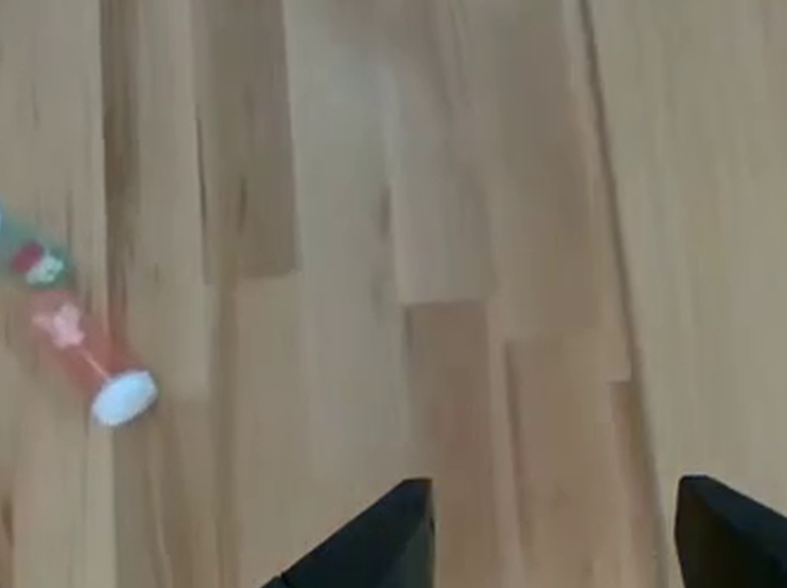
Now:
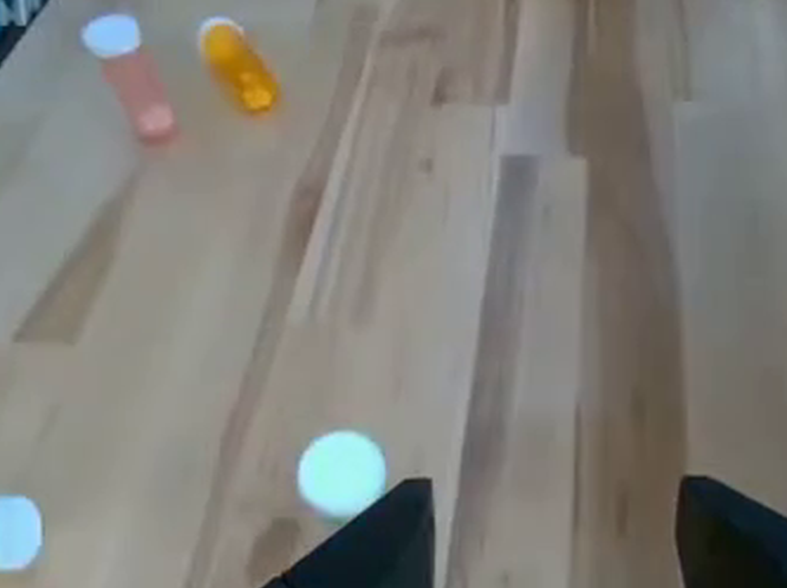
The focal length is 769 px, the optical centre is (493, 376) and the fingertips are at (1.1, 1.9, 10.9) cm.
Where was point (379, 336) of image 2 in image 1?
[9, 80]
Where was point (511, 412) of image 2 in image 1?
[139, 126]
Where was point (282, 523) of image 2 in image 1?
out of view
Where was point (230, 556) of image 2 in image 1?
out of view
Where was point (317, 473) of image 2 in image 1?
out of view
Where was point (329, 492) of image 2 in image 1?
out of view
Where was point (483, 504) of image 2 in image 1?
[127, 218]
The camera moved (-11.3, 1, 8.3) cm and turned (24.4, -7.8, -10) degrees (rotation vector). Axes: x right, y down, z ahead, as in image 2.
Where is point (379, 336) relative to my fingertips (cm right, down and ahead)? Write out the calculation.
In image 1: (9, 80)
Lens distortion: small
Without the rotation = (9, 80) rotated by (-24.4, 7.8, 10) degrees = (199, 368)
Disparity in x = 199 − 379 = -180 px
Pixels from centre = 199 − 493 = -294 px
Depth = (focal length × move right − pixels from centre × move ahead) / disparity = (769 × (-11.3) − (-294) × 8.3) / (-180) = (-8689.7 − (-2440.2)) / (-180) = -6249.5 / (-180) = 34.7 cm
Right of the camera = (x − centre x) × depth / focal length = (379 − 493) × 34.7 / 769 = -5.1 cm
Down from the camera = (y − centre y) × depth / focal length = (336 − 376) × 34.7 / 769 = -1.8 cm
From the fingertips = (right, down, depth) − fingertips = (-5.1, -1.8, 34.7) − (1.1, 1.9, 10.9) = (-6.2, -3.7, 23.8) cm
Would closing now pinch that exact spot? no
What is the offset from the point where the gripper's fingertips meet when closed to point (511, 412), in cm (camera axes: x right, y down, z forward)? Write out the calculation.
In image 1: (139, 126)
Lens distortion: small
Without the rotation = (139, 126) rotated by (-24.4, 7.8, 10) degrees = (291, 422)
Disparity in x = 291 − 511 = -220 px
Pixels from centre = 291 − 493 = -202 px
Depth = (focal length × move right − pixels from centre × move ahead) / disparity = (769 × (-11.3) − (-202) × 8.3) / (-220) = (-8689.7 − (-1676.6)) / (-220) = -7013.1 / (-220) = 31.9 cm
Right of the camera = (x − centre x) × depth / focal length = (511 − 493) × 31.9 / 769 = 0.7 cm
Down from the camera = (y − centre y) × depth / focal length = (412 − 376) × 31.9 / 769 = 1.5 cm
From the fingertips = (right, down, depth) − fingertips = (0.7, 1.5, 31.9) − (1.1, 1.9, 10.9) = (-0.4, -0.4, 21.0) cm
Would closing now pinch that exact spot? no
